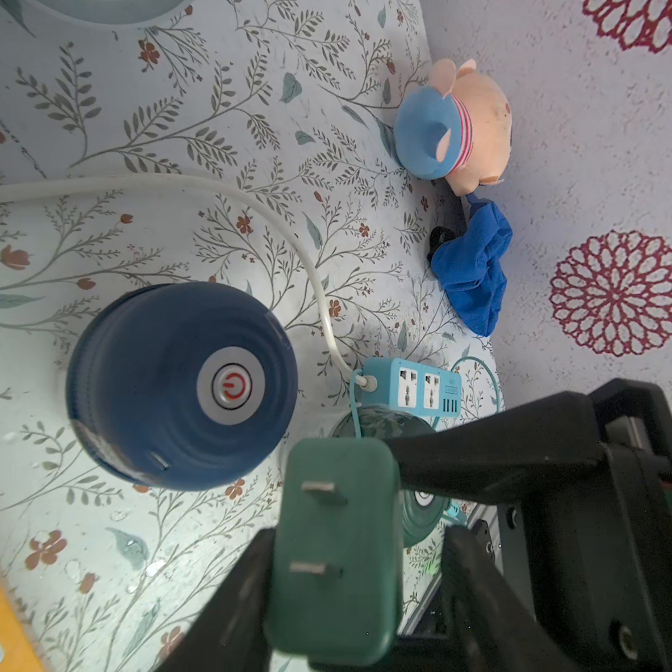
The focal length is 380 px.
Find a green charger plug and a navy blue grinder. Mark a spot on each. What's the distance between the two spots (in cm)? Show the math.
Green charger plug: pixel (336, 553), depth ~ 7.7 cm
Navy blue grinder: pixel (181, 383), depth ~ 13.8 cm
Offset in the image plane ~ 6.7 cm
Depth offset = 13.8 - 7.7 = 6.1 cm
Distance = sqrt(offset in the image plane**2 + depth offset**2) = sqrt(6.7**2 + 6.1**2) = 9.1 cm
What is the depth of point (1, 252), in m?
0.186
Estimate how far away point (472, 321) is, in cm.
49.0
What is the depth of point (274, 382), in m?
0.164
